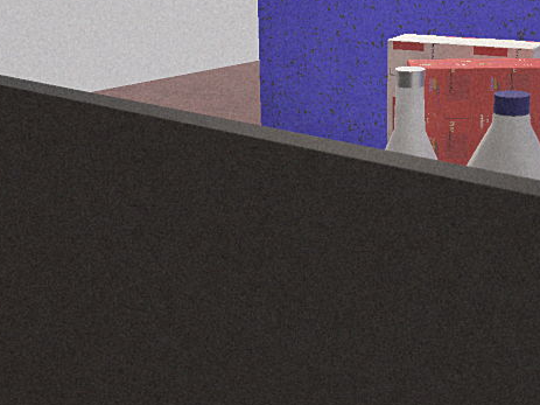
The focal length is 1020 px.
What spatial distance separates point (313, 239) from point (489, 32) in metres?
1.178

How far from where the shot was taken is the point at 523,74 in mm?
1079

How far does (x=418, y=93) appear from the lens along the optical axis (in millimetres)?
1017

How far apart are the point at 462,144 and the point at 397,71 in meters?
0.139

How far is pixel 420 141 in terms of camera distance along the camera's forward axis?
3.370 ft

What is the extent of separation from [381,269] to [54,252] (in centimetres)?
26.6

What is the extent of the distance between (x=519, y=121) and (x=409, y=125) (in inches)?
7.98

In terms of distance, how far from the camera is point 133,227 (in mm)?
586

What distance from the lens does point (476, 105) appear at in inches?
42.99

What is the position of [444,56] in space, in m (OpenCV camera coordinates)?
(0.214, -0.178, 1.231)

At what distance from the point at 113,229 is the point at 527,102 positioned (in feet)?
1.297

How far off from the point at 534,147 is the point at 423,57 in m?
0.432

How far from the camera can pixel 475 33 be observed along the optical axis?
1601mm

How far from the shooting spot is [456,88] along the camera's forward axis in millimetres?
1087

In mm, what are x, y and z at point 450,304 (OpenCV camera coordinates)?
(78, 44, 438)

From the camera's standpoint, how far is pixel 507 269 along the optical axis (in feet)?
1.356

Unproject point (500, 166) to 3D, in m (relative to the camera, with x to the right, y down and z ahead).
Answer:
(0.190, -0.030, 0.830)

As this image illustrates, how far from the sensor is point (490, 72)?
108.1cm
